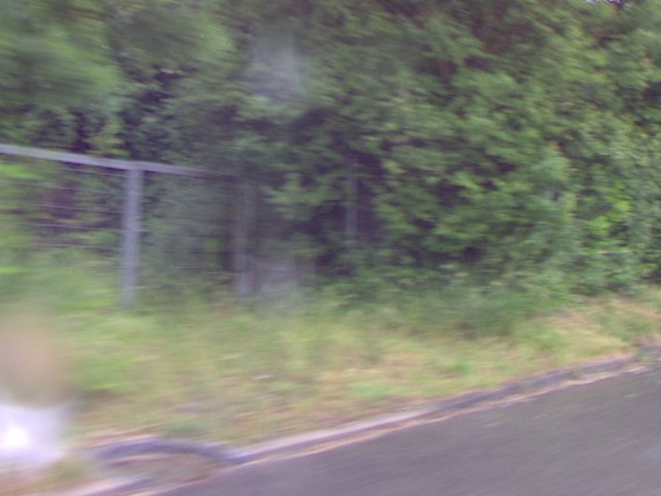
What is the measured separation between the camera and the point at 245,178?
12.3 meters

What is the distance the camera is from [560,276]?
1089 centimetres

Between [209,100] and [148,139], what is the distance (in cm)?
432

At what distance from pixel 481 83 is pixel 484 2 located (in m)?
2.34

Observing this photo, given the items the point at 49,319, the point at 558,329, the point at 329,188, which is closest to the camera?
the point at 49,319

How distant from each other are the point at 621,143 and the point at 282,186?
4119mm

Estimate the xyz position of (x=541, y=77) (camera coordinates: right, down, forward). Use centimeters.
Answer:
(226, -183, 1118)

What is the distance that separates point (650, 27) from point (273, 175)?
473cm

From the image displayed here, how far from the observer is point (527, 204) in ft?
36.4

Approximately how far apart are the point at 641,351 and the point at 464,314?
1.73 m

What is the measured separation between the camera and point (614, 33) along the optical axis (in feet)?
46.3

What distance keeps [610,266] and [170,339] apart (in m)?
5.43

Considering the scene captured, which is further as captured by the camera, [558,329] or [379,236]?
[379,236]

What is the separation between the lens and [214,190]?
12938 millimetres

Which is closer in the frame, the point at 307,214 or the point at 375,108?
the point at 375,108

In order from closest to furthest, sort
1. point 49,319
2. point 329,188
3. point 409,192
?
point 49,319, point 409,192, point 329,188

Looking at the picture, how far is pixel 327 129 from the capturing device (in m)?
12.1

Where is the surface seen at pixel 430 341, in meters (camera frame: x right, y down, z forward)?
(0.95, 0.89, 10.01)

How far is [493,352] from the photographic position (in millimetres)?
9639

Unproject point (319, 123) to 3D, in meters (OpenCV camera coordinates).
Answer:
(-0.17, -1.54, 12.37)

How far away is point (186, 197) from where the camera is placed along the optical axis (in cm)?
1194

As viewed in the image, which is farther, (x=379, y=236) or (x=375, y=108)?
(x=379, y=236)

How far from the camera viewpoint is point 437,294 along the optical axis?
10.8 metres
